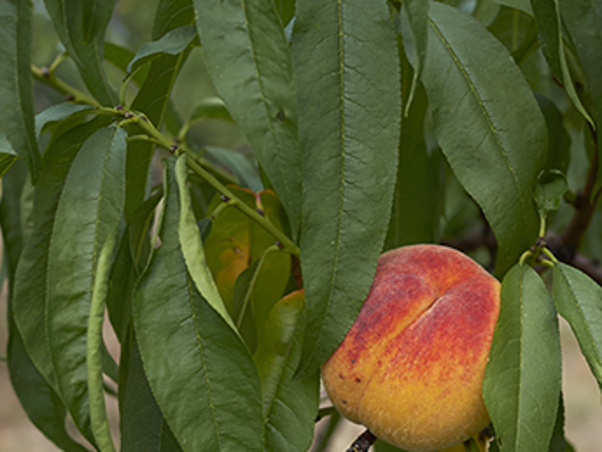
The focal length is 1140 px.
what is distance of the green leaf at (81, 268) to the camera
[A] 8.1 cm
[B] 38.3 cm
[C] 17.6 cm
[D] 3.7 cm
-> [B]
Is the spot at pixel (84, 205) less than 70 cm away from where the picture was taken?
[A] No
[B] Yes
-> [B]
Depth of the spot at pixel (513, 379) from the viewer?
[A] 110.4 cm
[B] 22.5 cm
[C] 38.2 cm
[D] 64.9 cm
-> [C]
